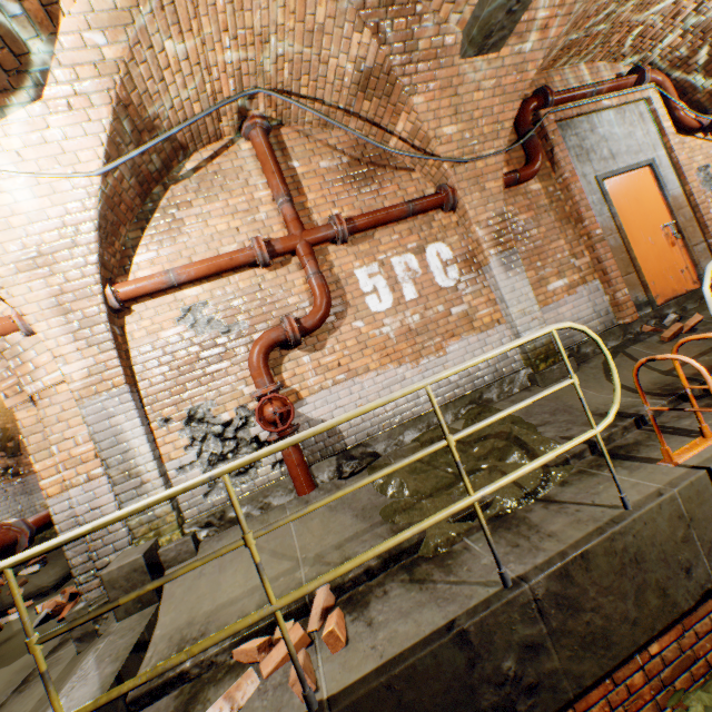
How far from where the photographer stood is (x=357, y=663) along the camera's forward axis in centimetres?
200

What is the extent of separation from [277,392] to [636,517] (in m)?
3.27

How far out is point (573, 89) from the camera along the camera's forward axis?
17.9ft

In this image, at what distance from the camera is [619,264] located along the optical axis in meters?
5.35

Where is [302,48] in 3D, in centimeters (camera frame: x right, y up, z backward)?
(-54, 309, -357)

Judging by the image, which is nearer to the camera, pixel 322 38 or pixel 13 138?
pixel 13 138

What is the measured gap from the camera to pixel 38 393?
3.56 meters

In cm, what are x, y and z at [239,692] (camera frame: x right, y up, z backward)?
(-67, -195, -206)

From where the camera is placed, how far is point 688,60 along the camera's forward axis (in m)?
5.71

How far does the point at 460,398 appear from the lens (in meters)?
4.52

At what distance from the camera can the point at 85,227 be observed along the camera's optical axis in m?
3.39

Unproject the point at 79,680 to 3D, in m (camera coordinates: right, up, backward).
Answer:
(-1.87, -2.20, -2.41)

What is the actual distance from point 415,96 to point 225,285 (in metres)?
3.04

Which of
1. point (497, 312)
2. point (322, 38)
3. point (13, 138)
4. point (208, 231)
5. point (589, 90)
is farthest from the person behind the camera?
point (589, 90)

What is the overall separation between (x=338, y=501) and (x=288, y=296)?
2.40 m

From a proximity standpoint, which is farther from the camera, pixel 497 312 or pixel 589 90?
pixel 589 90

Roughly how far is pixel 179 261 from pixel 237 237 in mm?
717

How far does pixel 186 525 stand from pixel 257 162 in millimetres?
4263

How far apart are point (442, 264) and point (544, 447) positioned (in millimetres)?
2632

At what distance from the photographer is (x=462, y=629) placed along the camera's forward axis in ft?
6.44

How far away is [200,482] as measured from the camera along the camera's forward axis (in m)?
1.83

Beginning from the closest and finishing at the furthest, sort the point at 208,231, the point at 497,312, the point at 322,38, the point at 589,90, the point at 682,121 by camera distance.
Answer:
the point at 322,38, the point at 208,231, the point at 497,312, the point at 589,90, the point at 682,121

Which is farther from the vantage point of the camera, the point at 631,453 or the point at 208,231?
the point at 208,231
